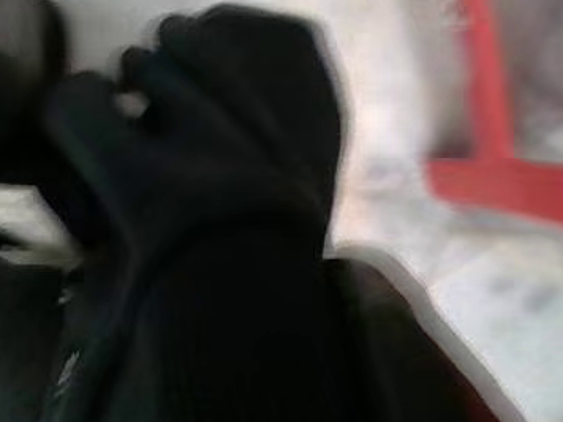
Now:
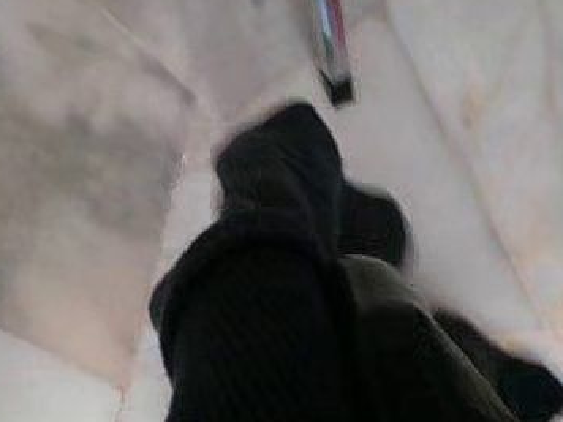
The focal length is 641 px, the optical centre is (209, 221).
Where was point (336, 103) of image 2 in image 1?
out of view
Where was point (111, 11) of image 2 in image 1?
out of view
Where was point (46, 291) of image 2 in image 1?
out of view
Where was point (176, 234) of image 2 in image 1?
out of view
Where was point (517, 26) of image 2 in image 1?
out of view
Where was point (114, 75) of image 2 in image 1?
out of view
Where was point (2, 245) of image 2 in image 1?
out of view
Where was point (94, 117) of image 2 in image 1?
out of view
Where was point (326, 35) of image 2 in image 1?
out of view
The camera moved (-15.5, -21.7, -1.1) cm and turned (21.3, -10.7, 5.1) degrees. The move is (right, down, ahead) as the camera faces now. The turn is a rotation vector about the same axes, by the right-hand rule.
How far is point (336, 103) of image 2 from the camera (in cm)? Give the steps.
Match in image 1: out of view, so can't triangulate
Depth by eye ≈ 62.8 cm
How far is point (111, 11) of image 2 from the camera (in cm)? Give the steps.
Match in image 1: out of view, so can't triangulate
Depth by eye ≈ 65.2 cm
